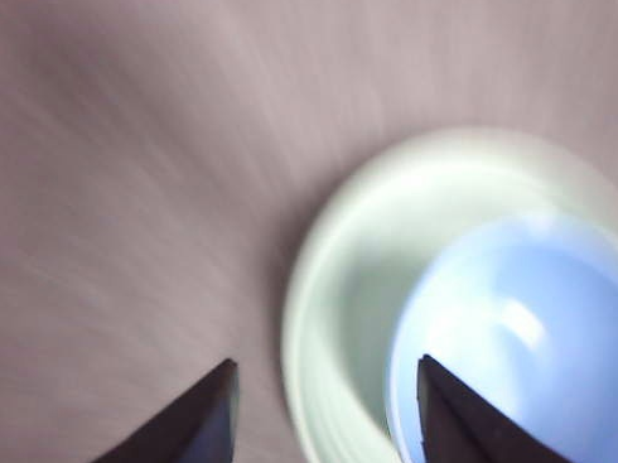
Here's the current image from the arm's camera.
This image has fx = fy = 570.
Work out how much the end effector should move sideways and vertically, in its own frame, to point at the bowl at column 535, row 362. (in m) Go 0.103 metres to the right and 0.091 metres down.
